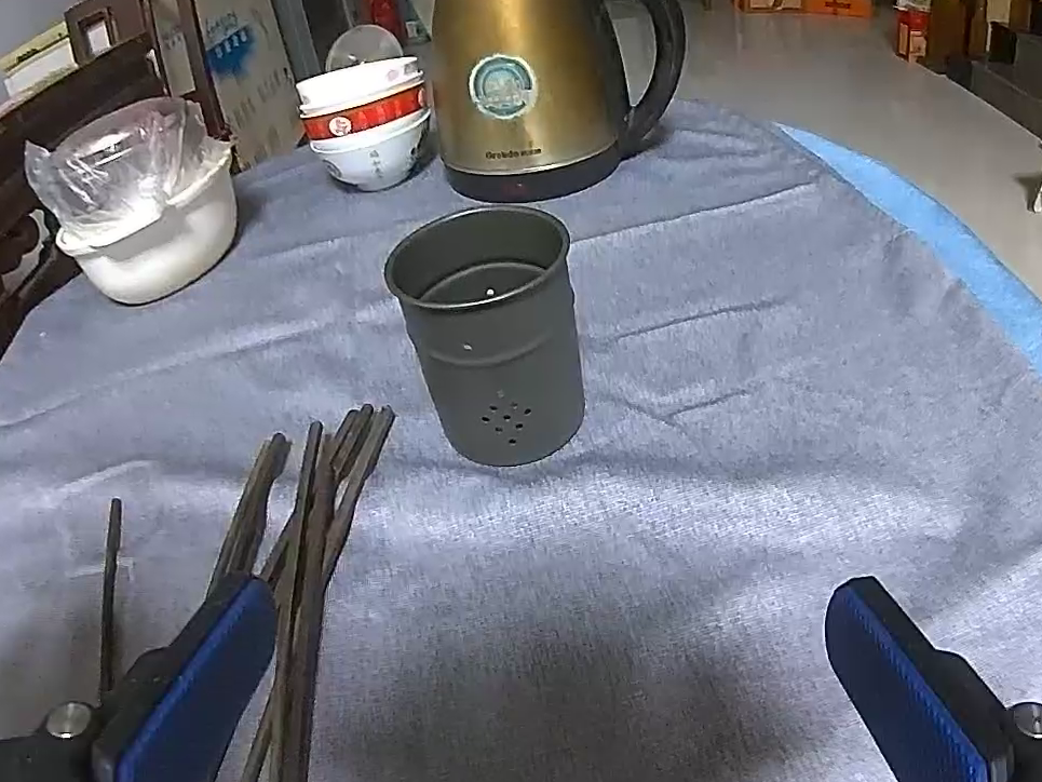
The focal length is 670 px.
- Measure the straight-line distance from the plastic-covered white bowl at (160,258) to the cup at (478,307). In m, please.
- 0.377 m.
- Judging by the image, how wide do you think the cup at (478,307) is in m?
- 0.072 m.
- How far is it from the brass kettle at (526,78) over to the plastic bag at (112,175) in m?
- 0.337 m.
